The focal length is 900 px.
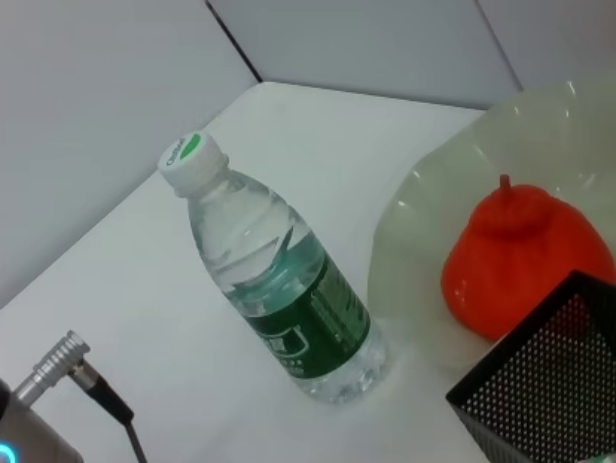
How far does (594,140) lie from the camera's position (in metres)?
0.54

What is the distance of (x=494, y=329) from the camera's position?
461 millimetres

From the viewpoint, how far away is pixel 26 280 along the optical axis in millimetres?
909

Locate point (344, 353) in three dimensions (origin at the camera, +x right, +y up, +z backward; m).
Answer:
(0.020, -0.068, -0.504)

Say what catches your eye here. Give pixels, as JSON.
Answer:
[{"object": "clear plastic water bottle", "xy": [271, 277]}]

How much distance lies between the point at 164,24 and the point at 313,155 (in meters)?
0.25

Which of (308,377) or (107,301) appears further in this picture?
(107,301)

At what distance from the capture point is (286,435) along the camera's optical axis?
53.3cm

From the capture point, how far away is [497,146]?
556 mm

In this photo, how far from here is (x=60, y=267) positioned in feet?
2.90

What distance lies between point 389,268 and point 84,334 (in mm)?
342

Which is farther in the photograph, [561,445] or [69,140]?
[69,140]

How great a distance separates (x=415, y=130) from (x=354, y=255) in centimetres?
13.9

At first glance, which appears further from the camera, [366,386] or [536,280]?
[366,386]

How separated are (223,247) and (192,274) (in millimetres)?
272

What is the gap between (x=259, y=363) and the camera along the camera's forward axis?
0.60 m

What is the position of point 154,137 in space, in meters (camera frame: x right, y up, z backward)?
(-0.162, 0.098, -0.937)

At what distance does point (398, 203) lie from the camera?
546 millimetres
